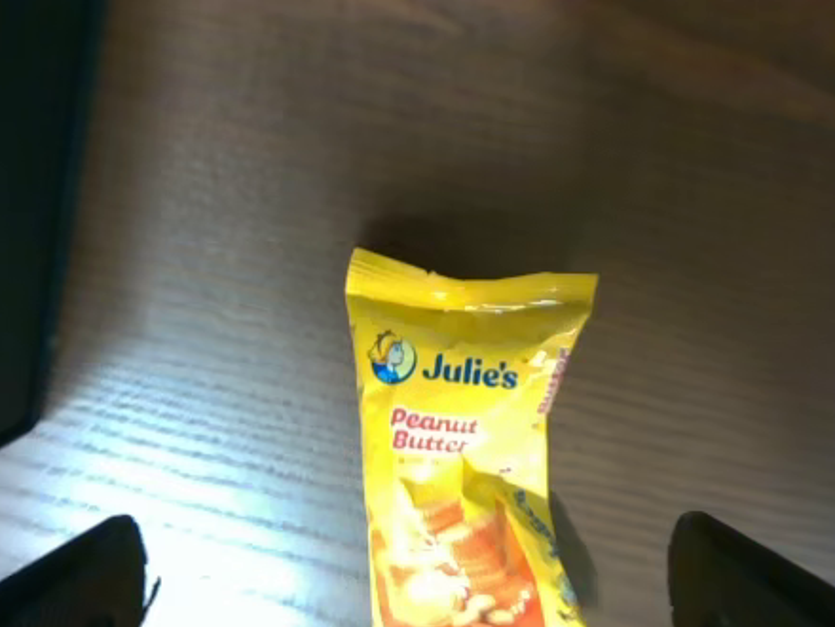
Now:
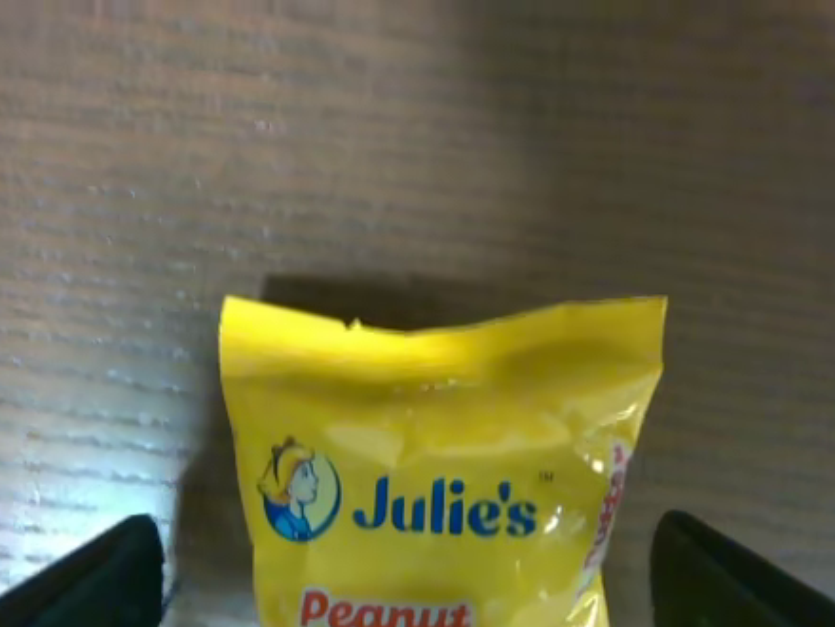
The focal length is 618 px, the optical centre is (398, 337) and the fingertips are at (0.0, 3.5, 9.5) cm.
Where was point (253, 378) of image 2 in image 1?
[368, 296]
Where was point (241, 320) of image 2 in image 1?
[365, 263]
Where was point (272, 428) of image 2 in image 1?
[378, 324]
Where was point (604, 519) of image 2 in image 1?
[551, 386]
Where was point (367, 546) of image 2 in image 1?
[428, 387]
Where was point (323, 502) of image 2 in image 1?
[406, 364]
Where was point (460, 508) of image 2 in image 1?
[479, 372]
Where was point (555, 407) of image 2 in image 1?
[533, 326]
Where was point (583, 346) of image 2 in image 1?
[551, 296]
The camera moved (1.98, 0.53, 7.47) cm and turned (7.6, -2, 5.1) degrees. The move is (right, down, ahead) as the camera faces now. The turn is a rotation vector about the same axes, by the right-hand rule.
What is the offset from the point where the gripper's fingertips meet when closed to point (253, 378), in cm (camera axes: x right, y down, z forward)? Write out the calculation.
Match in image 1: (368, 296)
Lens distortion: small
Corrected for the turn = (368, 296) rotated by (-7.6, 2, -5.1) degrees = (390, 380)
Parallax in x = 390 - 253 = 137 px
Pixels from centre = 390 - 398 = -8 px
Depth = (focal length * move right - pixels from centre * move ahead) / parallax = (618 * 1.98 - (-8) * 7.47) / 137 = (1223.64 - (-59.76)) / 137 = 1283.4 / 137 = 9.4 cm
Right of the camera = (x - centre x) * depth / focal length = (253 - 398) * 9.4 / 618 = -2.2 cm
Down from the camera = (y - centre y) * depth / focal length = (378 - 337) * 9.4 / 618 = 0.6 cm
From the fingertips = (right, down, depth) - fingertips = (-2.2, 0.6, 9.4) - (0.0, 3.5, 9.5) = (-2.2, -2.9, -0.1) cm
If I closed now, would that point be between the fingertips? no
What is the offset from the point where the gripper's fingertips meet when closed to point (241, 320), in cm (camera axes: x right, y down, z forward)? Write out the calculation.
Match in image 1: (365, 263)
Lens distortion: small
Corrected for the turn = (365, 263) rotated by (-7.6, 2, -5.1) degrees = (384, 348)
Parallax in x = 384 - 241 = 143 px
Pixels from centre = 384 - 398 = -14 px
Depth = (focal length * move right - pixels from centre * move ahead) / parallax = (618 * 1.98 - (-14) * 7.47) / 143 = (1223.64 - (-104.58)) / 143 = 1328.22 / 143 = 9.3 cm
Right of the camera = (x - centre x) * depth / focal length = (241 - 398) * 9.3 / 618 = -2.4 cm
Down from the camera = (y - centre y) * depth / focal length = (320 - 337) * 9.3 / 618 = -0.3 cm
From the fingertips = (right, down, depth) - fingertips = (-2.4, -0.3, 9.3) - (0.0, 3.5, 9.5) = (-2.4, -3.8, -0.2) cm
If I closed now, would that point be between the fingertips? no
